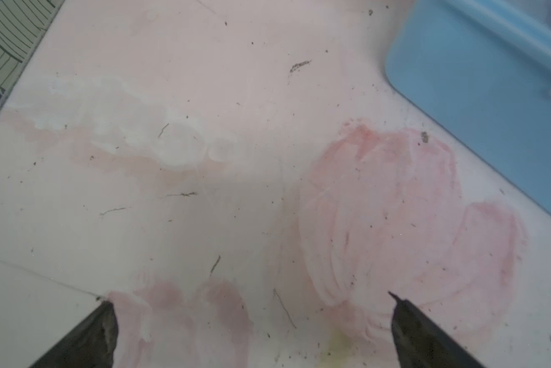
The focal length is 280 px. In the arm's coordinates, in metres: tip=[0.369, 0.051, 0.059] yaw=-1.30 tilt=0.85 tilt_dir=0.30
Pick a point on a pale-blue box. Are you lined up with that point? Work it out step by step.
Pale-blue box: pixel (509, 124)
Going straight down, the gripper lands at: (258, 305)
Gap right in the image ≈ 0.113 m
Gap up in the image ≈ 0.070 m
Image right, in the arm's axes = (cos(yaw), sin(yaw)) = (cos(-1.30), sin(-1.30)) = (0.267, -0.964)
Image up, in the arm's axes = (-sin(yaw), cos(yaw)) = (0.964, 0.267)
Move = gap right × image right + gap up × image up = 0.113 × (0.267, -0.964) + 0.070 × (0.964, 0.267) = (0.098, -0.090) m
Target = tip + move = (0.369, 0.051) + (0.098, -0.090) = (0.467, -0.039) m
Distance to move = √(0.098² + (-0.090)²) = 0.133 m
Lined up (within 0.02 m)? 0.133 ≥ 0.02, so no
